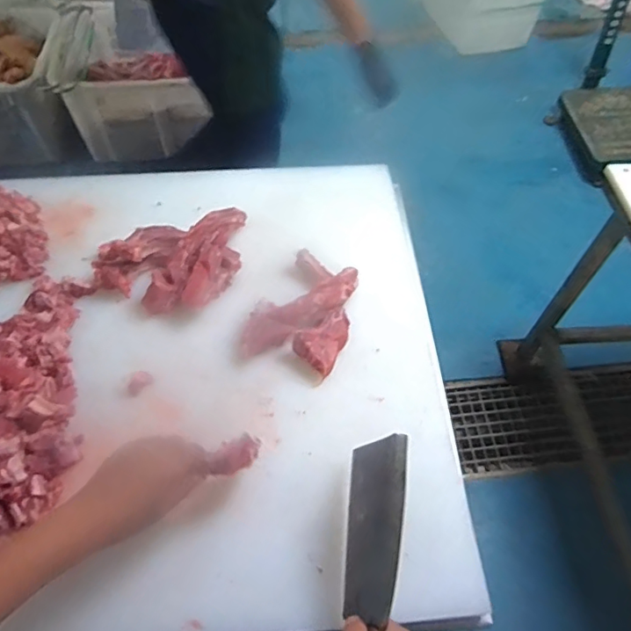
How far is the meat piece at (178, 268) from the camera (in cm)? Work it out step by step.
Edges: (93, 285), (237, 252)
Actual size ~ 23.9 cm
Size in the image = sqrt((237 - 93)**2 + (285 - 252)**2) = 148 px
Focal length ~ 540 px
Distance from the camera = focal length * actual size / size in the image = 540 * 23.9 / 148 = 87.2 cm
